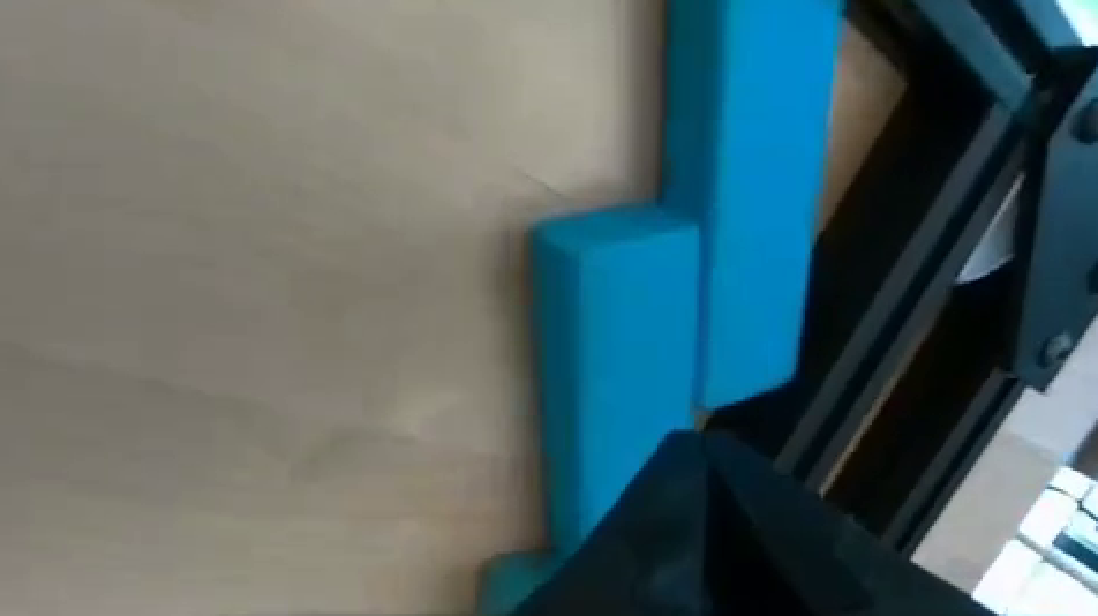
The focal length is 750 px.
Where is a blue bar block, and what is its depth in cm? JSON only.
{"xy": [750, 14], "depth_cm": 11.0}
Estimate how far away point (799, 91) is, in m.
0.120
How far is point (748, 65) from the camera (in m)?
0.114
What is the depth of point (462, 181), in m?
0.113
